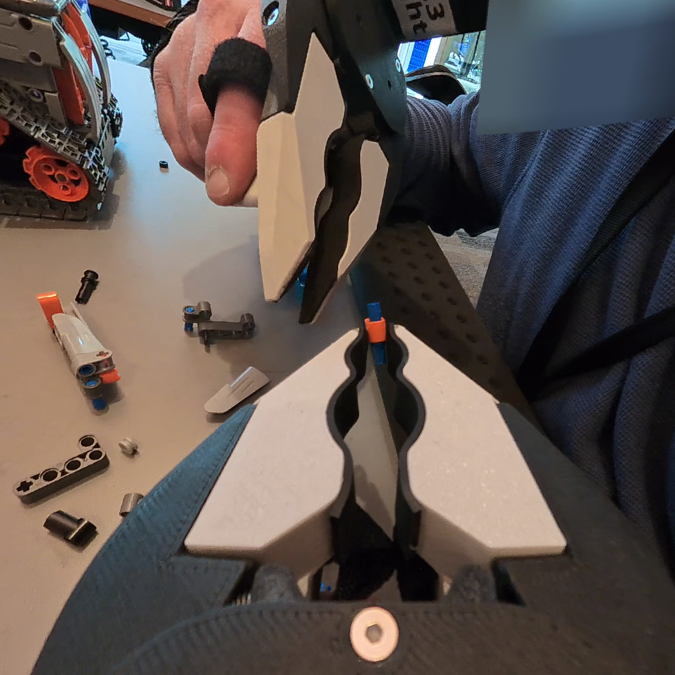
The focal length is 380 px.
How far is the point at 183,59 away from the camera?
199 millimetres

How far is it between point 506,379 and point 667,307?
4.11 inches

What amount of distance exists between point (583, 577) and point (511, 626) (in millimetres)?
17

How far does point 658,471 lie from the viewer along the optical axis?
162 millimetres

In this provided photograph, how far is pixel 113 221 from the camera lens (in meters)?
0.315

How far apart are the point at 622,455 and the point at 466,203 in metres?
0.293

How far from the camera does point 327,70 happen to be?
0.163m

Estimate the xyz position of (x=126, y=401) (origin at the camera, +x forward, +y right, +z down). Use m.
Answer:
(0.204, -0.105, 0.034)

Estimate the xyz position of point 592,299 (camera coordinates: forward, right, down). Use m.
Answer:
(0.198, 0.142, -0.020)

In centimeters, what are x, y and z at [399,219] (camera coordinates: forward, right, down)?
(39.6, 6.7, -11.8)

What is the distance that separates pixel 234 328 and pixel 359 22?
16.4 centimetres

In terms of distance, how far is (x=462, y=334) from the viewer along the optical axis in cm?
27.3

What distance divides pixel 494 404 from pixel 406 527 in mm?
38

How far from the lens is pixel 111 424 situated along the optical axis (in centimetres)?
19.4

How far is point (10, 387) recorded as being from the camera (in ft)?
0.652

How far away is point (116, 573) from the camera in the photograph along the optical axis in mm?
61

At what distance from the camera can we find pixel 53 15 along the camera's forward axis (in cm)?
26.2

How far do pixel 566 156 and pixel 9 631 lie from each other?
338 millimetres
